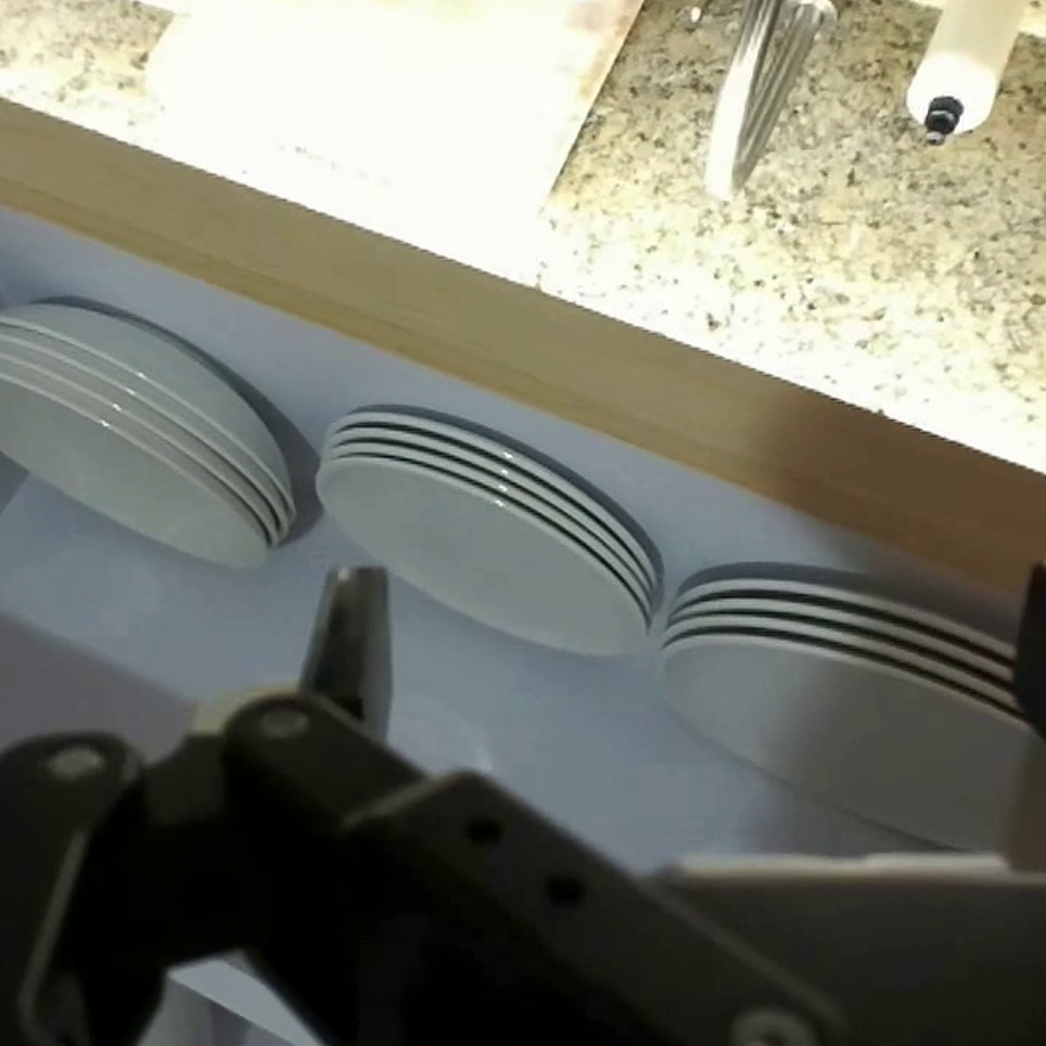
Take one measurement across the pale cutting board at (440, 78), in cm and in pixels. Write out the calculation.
Actual span ≈ 38.6 cm
Endpoints: (147, 78), (601, 78)
Apparent span = 601 - 147 = 454 px
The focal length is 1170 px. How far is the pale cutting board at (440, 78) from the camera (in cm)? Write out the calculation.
Distance = focal length * actual span / apparent span = 1170 * 38.6 / 454 = 99.5 cm
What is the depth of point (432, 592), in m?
0.77
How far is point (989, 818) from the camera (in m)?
0.63
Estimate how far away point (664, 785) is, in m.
0.77
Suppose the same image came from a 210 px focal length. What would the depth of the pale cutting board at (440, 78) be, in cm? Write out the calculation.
Distance = focal length * actual span / apparent span = 210 * 38.6 / 454 = 17.9 cm
